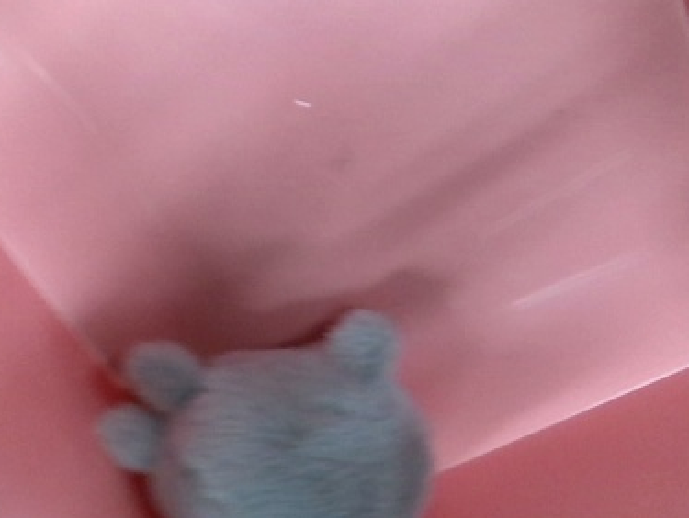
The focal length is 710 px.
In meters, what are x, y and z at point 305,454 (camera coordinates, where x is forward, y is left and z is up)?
(0.206, 0.011, -0.058)

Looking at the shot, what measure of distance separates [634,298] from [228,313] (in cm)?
14.0

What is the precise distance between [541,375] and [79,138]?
0.181 meters

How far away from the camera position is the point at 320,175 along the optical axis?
9.05 inches

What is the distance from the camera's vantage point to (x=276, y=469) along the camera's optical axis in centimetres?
20.5

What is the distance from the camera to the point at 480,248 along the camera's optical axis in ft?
0.799

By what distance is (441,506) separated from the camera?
0.270 meters

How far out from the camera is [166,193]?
22.9cm

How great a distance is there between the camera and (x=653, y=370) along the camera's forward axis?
267 mm

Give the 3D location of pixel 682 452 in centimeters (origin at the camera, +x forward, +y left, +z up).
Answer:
(24.3, -11.2, -6.5)

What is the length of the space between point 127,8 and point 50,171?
0.189ft

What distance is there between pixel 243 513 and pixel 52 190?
0.395 feet

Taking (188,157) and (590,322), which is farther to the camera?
(590,322)

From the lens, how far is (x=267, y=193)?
23.1 centimetres

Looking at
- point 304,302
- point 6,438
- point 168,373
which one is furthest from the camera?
point 304,302

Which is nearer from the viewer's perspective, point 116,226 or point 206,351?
point 116,226

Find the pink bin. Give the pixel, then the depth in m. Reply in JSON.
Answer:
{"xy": [452, 144], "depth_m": 0.228}

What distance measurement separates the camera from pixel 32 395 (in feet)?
0.710
